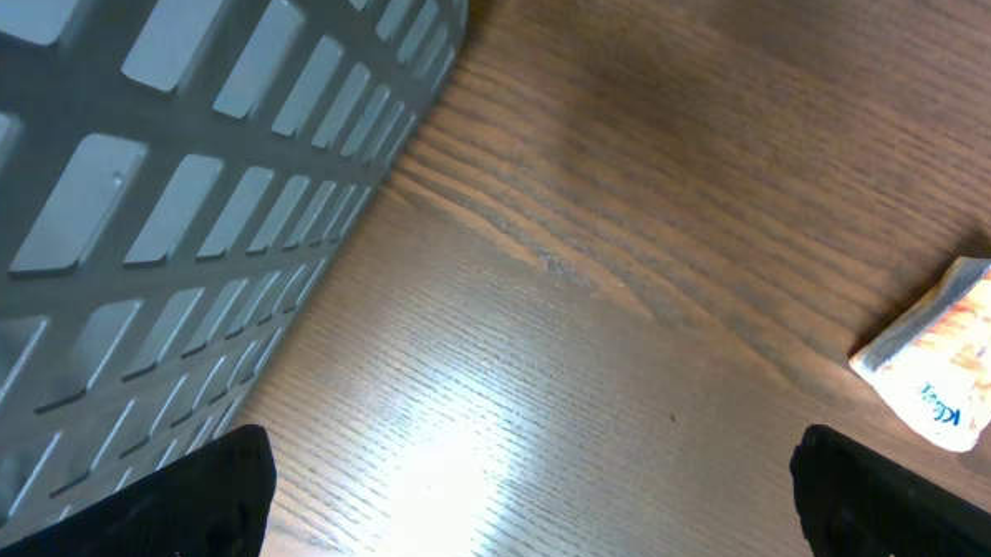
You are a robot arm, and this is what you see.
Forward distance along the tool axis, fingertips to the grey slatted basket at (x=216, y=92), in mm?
49 millimetres
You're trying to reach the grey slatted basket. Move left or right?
left
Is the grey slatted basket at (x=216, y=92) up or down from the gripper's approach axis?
up
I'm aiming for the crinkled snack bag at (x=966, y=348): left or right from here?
right
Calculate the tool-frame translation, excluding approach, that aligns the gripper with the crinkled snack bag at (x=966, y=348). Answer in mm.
right by 190 millimetres / down by 61 millimetres
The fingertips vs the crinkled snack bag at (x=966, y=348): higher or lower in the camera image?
lower
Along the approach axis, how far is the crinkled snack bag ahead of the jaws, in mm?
121 millimetres
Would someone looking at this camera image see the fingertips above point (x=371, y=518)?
yes
